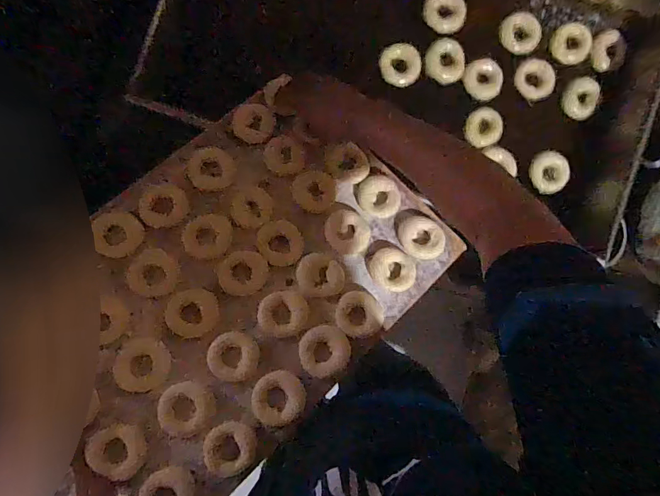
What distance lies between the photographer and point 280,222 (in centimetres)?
63.2

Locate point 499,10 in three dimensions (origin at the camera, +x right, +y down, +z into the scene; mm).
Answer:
(334, -467, 832)

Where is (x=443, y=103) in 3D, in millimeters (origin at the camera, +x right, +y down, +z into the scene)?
(226, -289, 844)

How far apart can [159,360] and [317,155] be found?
0.382m

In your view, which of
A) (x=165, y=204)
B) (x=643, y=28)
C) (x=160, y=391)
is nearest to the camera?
(x=160, y=391)

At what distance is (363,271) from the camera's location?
62.3cm

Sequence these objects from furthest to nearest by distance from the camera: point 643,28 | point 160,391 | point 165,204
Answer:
1. point 643,28
2. point 165,204
3. point 160,391

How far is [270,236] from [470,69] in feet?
1.638

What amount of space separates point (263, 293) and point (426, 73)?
547 millimetres

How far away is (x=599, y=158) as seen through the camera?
79.8 centimetres

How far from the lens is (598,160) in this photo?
80.0cm

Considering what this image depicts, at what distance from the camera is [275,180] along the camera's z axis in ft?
2.130

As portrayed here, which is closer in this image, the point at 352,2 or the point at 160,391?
the point at 160,391

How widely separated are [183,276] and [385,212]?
31.7 centimetres

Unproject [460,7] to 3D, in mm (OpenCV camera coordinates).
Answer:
(242, -445, 784)

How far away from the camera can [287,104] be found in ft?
2.191

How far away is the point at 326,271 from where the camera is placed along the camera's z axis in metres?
0.617

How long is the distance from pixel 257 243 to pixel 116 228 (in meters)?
0.198

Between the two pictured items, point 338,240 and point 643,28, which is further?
point 643,28

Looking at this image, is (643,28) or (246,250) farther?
(643,28)

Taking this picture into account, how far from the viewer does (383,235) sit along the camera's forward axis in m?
0.644

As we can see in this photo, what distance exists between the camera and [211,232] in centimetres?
61.7

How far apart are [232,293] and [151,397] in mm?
173
